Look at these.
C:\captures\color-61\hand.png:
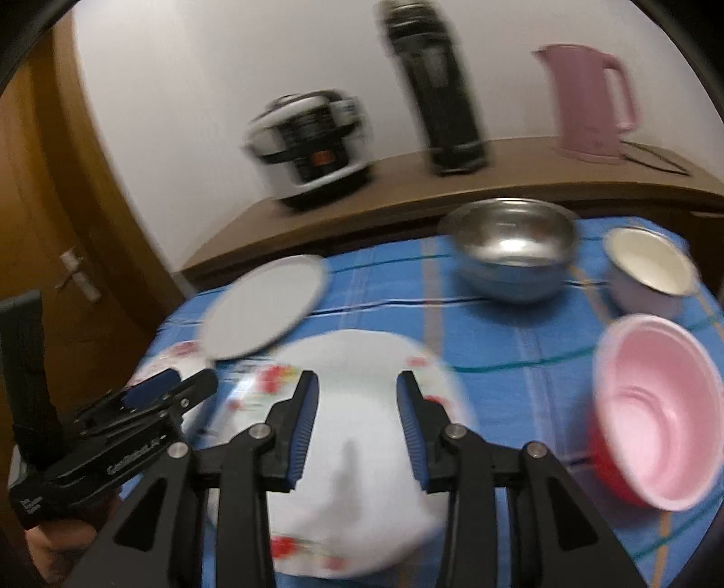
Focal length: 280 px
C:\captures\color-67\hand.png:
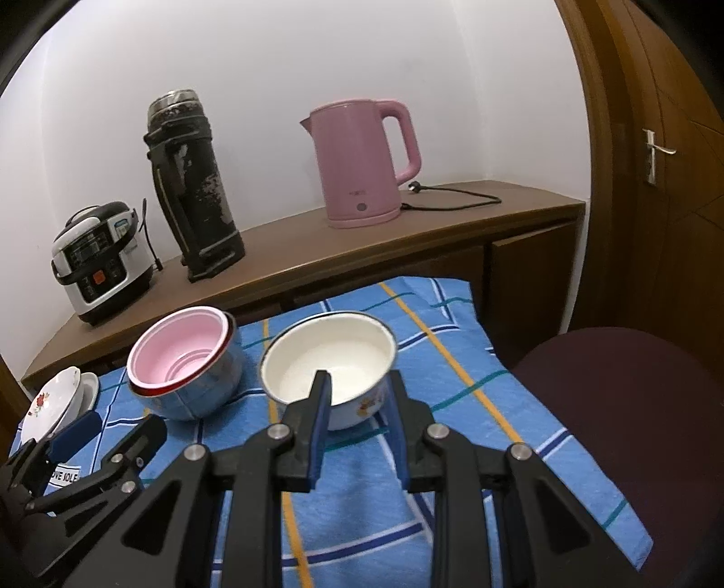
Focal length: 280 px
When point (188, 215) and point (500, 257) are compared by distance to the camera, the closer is point (188, 215).
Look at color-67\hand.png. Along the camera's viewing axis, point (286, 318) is 13.5 inches out.
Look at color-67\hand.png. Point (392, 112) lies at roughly 15.7 inches from the camera.
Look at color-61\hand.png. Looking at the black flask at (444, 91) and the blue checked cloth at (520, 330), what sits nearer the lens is the blue checked cloth.
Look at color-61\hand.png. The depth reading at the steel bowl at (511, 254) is 9.4 inches.
